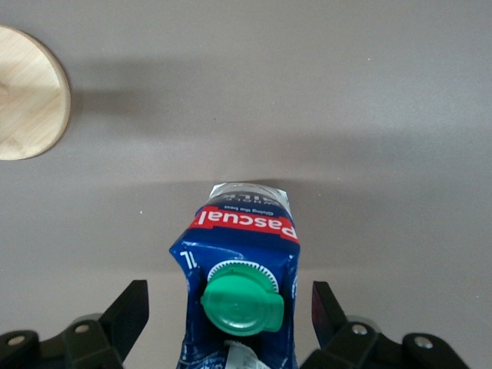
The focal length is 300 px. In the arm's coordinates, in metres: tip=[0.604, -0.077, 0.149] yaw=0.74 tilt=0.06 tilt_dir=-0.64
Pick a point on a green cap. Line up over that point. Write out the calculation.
Green cap: at (241, 303)
Spot straight below the gripper: (229, 300)
Gap right in the image ≈ 0.008 m
Gap up in the image ≈ 0.019 m
Image right, in the arm's axes = (cos(yaw), sin(yaw)) = (cos(0.74), sin(0.74)) = (0.738, 0.674)
Image up, in the arm's axes = (-sin(yaw), cos(yaw)) = (-0.674, 0.738)
Move = gap right * image right + gap up * image up = 0.008 * (0.738, 0.674) + 0.019 * (-0.674, 0.738) = (-0.007, 0.019) m
Goal = tip + move = (0.604, -0.077) + (-0.007, 0.019) = (0.597, -0.058) m
Distance to move = sqrt((-0.007)^2 + 0.019^2) = 0.02025 m
Already lined up (within 0.02 m)? 0.02025 >= 0.02, so no
